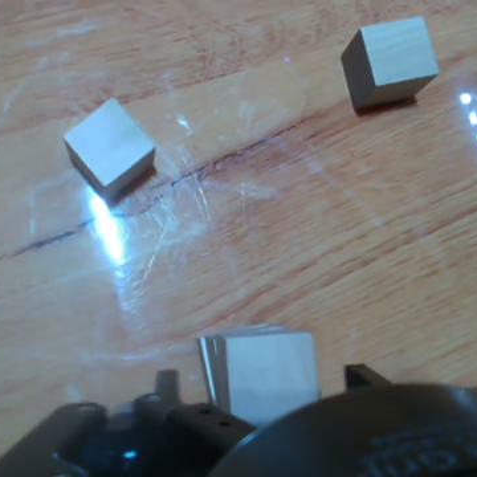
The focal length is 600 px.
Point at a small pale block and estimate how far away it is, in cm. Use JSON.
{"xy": [388, 61], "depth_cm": 27.4}
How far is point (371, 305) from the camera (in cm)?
29.0
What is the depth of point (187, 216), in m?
0.29
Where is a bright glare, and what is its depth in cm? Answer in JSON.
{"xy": [109, 231], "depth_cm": 29.1}
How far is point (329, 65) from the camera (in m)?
0.30
